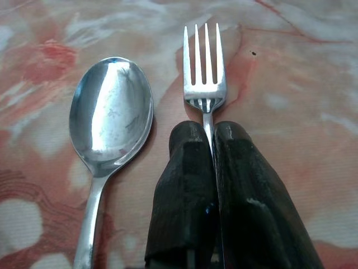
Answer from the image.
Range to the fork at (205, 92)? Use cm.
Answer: 12.8 centimetres.
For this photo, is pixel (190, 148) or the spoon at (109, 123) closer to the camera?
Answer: Pixel (190, 148).
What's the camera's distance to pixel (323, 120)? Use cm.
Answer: 11.8 centimetres.
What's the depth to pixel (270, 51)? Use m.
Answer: 0.150 metres.
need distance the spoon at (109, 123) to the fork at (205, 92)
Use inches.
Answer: 2.2 inches.
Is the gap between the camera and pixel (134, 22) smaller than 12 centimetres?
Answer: No.
